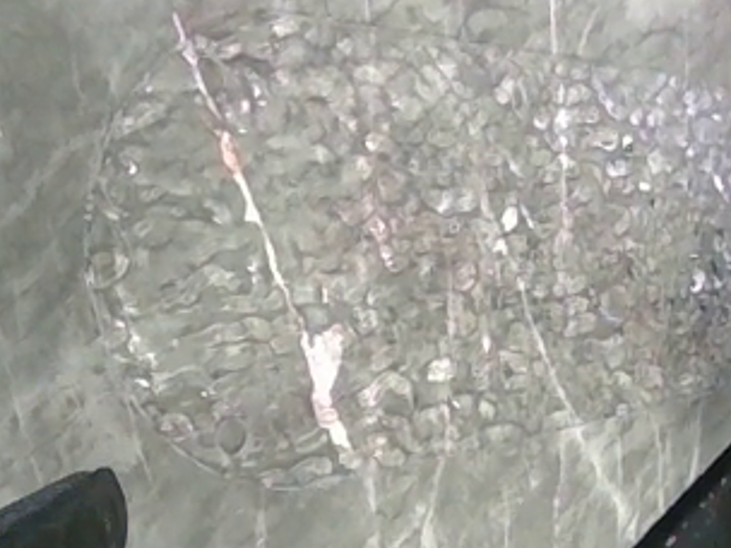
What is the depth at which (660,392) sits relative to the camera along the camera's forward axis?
372 mm

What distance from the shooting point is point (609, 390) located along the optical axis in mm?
352

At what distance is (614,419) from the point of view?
0.353 m

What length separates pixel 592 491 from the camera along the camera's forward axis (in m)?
0.346

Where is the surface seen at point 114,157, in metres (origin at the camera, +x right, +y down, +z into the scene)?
(-0.054, -0.025, 0.236)

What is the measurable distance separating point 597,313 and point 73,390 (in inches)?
7.24

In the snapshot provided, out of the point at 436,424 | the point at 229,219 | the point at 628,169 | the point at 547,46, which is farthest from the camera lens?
the point at 628,169

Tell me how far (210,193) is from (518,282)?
110 millimetres

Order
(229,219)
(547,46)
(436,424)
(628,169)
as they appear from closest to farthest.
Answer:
(229,219) → (436,424) → (547,46) → (628,169)

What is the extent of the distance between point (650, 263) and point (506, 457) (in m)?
0.096

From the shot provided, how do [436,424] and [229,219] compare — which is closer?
[229,219]

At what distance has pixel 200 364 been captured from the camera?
0.816 feet

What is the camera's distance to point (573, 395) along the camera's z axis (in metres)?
0.338

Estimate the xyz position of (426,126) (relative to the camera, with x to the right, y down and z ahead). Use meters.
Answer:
(0.018, -0.041, 0.295)

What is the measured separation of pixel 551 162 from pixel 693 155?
8.2 centimetres

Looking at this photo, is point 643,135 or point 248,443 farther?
point 643,135

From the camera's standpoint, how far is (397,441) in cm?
28.9

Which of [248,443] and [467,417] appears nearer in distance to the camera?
[248,443]

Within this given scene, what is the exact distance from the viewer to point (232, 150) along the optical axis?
10.06 inches

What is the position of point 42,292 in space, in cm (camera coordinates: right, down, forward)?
(-6.7, 0.4, 22.5)

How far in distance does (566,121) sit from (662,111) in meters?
0.054

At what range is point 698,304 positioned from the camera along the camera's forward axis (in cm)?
38.5

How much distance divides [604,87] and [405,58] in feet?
0.289
